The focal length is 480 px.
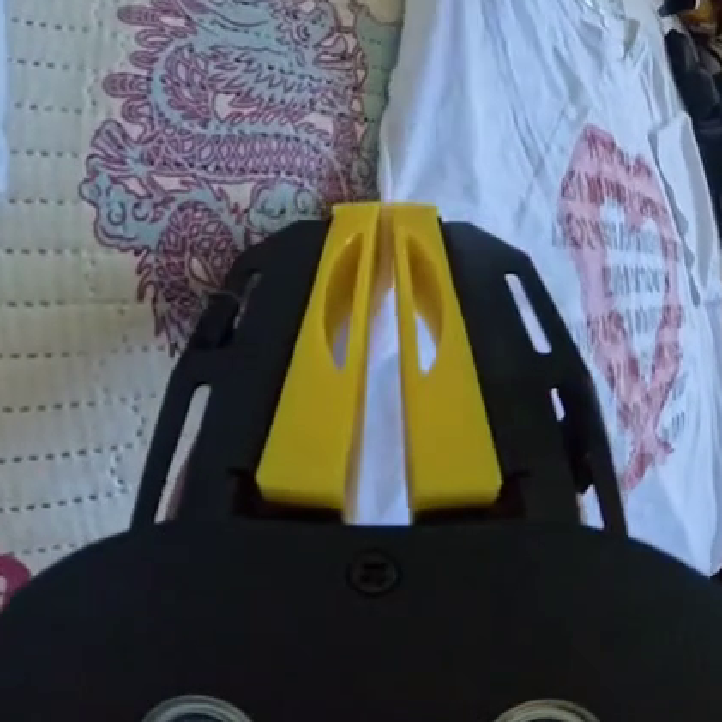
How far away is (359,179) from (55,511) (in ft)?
0.564

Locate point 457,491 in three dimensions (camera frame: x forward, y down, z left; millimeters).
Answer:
(70, 19, -13)

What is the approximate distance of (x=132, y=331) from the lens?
14.7 cm

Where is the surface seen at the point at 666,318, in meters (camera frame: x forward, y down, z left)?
(0.424, -0.024, -0.300)

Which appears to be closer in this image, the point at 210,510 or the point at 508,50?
the point at 210,510

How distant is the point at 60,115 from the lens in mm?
124

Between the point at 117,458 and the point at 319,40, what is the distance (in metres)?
0.188

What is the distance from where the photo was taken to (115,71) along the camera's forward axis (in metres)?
0.132

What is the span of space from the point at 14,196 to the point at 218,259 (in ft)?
0.235

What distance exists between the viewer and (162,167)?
0.147 meters

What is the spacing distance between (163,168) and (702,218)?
724 millimetres

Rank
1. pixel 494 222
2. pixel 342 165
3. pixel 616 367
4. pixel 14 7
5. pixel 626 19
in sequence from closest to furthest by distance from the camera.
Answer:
pixel 14 7
pixel 342 165
pixel 494 222
pixel 616 367
pixel 626 19

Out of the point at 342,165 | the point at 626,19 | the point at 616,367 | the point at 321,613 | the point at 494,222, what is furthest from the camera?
the point at 626,19

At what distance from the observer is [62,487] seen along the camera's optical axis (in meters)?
0.137

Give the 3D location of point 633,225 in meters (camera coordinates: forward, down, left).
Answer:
(0.378, -0.108, -0.245)

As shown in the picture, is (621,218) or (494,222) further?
(621,218)

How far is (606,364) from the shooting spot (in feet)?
1.092

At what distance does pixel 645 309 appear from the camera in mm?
388

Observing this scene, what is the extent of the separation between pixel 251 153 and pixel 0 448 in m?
0.133

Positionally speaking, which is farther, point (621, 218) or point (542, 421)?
point (621, 218)

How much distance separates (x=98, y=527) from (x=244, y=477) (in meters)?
0.104

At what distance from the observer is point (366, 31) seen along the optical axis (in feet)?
0.650

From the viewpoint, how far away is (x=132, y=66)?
0.136m
